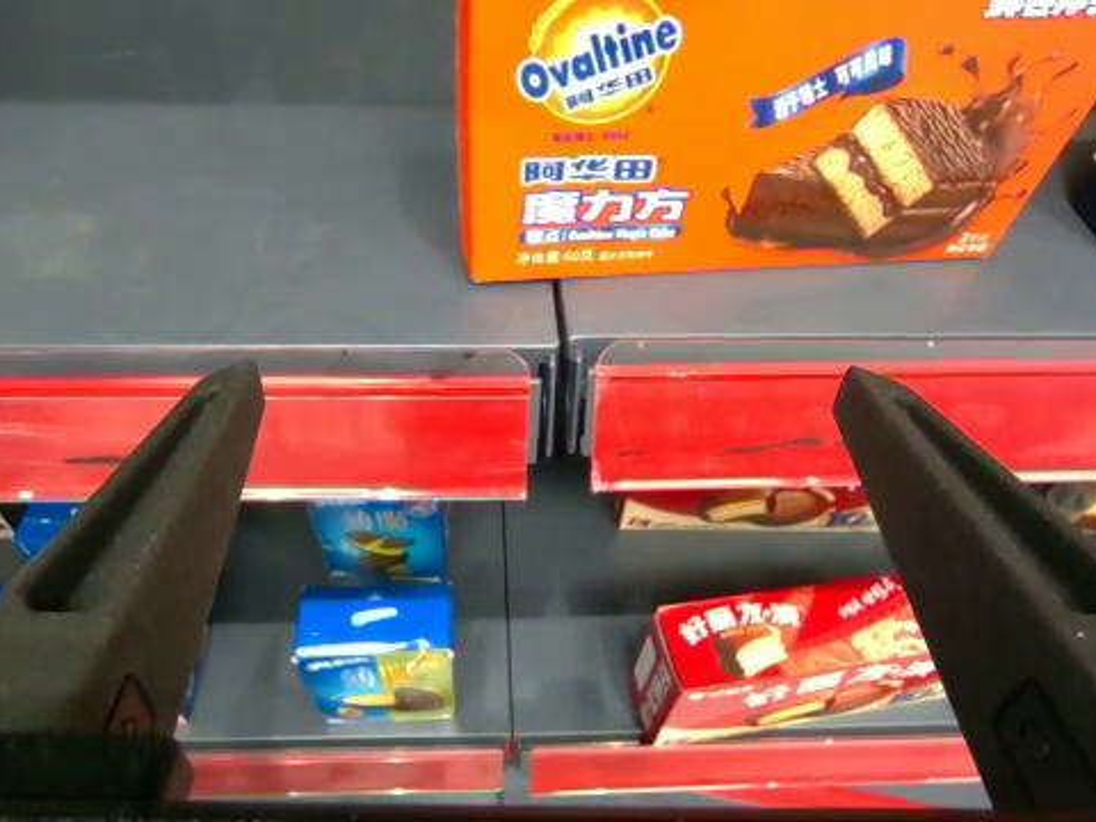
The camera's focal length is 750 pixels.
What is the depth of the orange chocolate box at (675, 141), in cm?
21.7
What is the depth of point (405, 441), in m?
0.23
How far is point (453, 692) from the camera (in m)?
0.51
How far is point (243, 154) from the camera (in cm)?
28.3
